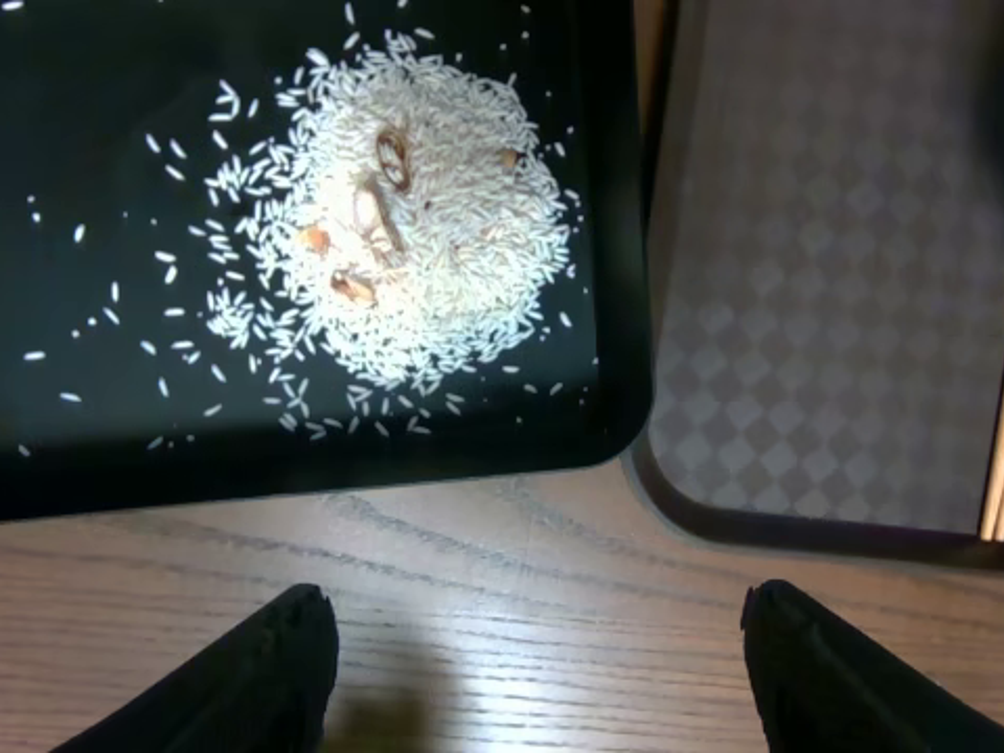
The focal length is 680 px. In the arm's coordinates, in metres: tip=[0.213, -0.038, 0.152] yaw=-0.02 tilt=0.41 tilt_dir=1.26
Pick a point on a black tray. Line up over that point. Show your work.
Black tray: at (15, 97)
Going straight down, the gripper lands at: (478, 443)
Offset right in the image ~ -0.160 m
Offset up in the image ~ 0.120 m
Image right, in the arm's axes = (cos(yaw), sin(yaw)) = (cos(-0.02), sin(-0.02)) = (1.000, -0.020)
Image up, in the arm's axes = (-sin(yaw), cos(yaw)) = (0.020, 1.000)
Move = offset right * image right + offset up * image up = -0.160 * (1.000, -0.020) + 0.120 * (0.020, 1.000) = (-0.158, 0.123) m
Goal = tip + move = (0.213, -0.038) + (-0.158, 0.123) = (0.055, 0.085) m
Length of the move = sqrt((-0.158)**2 + 0.123**2) = 0.200 m
Already lined up (within 0.02 m)? 0.200 >= 0.02, so no
